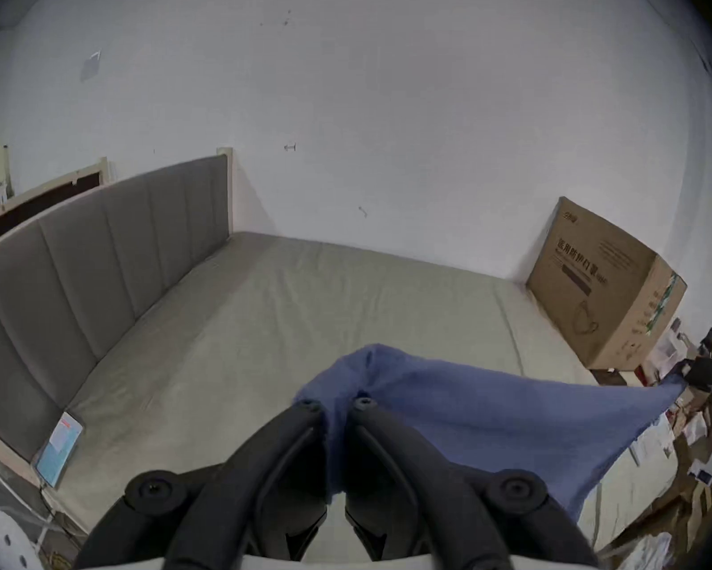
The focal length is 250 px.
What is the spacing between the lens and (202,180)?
0.71 meters

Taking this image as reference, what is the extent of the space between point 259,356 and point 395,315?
15.92 inches

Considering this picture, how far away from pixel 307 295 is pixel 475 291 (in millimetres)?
665

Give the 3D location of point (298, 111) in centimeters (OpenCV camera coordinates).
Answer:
(-20.8, -67.3, 81.5)

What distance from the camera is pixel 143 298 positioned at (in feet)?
1.73

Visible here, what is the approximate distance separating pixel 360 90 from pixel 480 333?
0.95 m

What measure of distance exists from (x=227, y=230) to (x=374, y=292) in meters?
0.68

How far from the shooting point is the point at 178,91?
0.71m

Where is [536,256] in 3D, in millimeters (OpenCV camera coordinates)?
(928, -145, 1094)

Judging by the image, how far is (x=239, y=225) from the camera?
1070 mm

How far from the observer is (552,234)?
3.267 feet

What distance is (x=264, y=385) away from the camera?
46.3cm

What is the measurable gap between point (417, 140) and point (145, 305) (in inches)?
42.48

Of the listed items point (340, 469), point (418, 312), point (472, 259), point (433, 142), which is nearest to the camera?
point (340, 469)

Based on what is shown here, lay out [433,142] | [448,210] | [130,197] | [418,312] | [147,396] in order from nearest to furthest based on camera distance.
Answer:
[147,396], [130,197], [418,312], [433,142], [448,210]

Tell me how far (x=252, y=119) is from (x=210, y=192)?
0.35 meters

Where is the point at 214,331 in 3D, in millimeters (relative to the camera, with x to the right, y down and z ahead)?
(-343, 115, 548)

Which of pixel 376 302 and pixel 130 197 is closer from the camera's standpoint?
pixel 130 197

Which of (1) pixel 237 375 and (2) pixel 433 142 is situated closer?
(1) pixel 237 375

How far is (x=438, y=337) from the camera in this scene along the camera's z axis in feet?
2.26

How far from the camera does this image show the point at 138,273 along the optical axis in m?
0.49

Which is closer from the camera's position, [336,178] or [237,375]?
[237,375]

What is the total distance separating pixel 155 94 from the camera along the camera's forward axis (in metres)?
0.70
